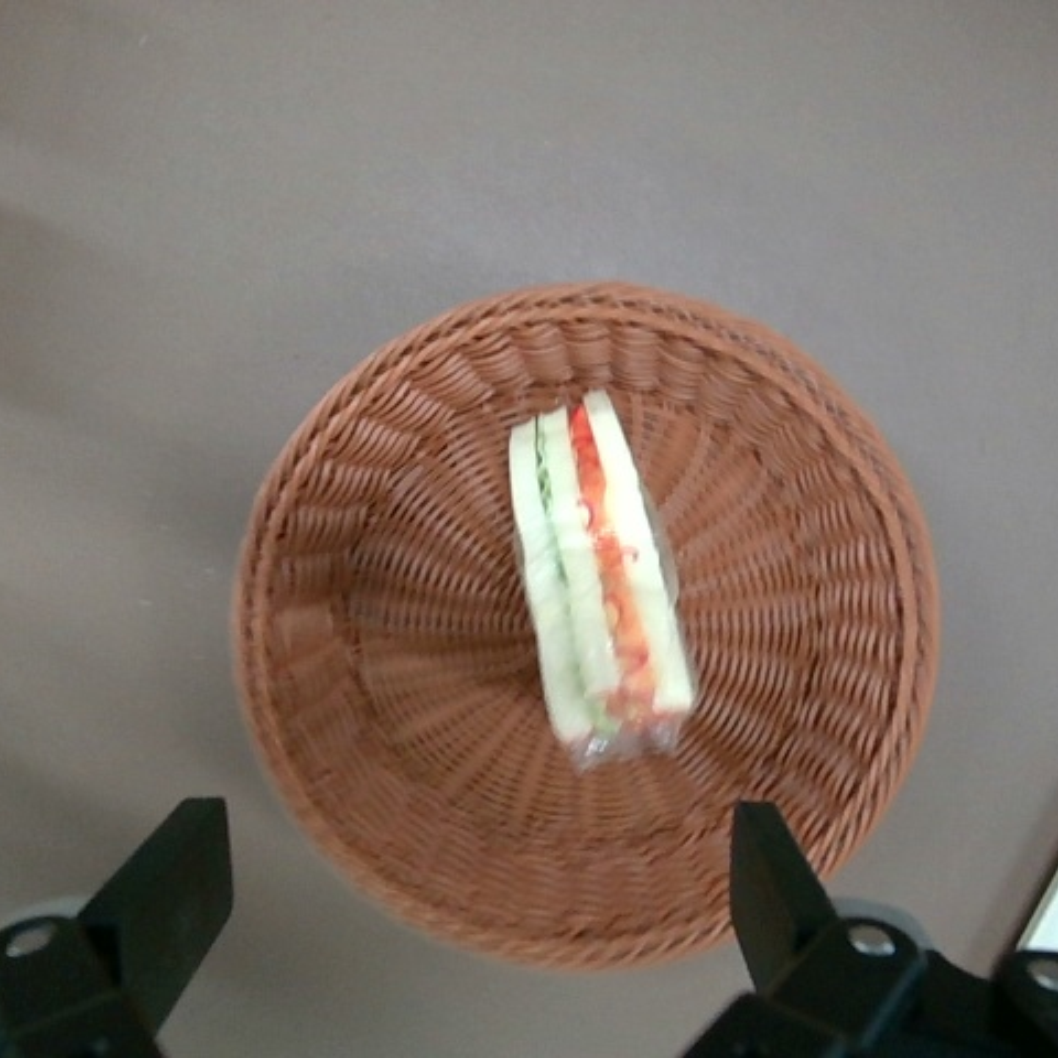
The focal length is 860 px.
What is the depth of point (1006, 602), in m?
0.40
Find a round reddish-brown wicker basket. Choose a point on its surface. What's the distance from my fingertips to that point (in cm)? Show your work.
Where the fingertips would meet: at (487, 814), depth ≈ 16.3 cm
Round reddish-brown wicker basket: at (391, 660), depth ≈ 40.0 cm
Ahead = object depth − fingertip depth = 40.0 − 16.3 = 23.7 cm
Right of the fingertips ≈ -6.2 cm
Down from the fingertips ≈ 0.3 cm
Straight-line distance = √(ahead² + right² + down²) = √(23.7² + (-6.2)² + 0.3²) = 24.5 cm
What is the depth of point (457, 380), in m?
0.36
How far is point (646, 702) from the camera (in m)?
0.28
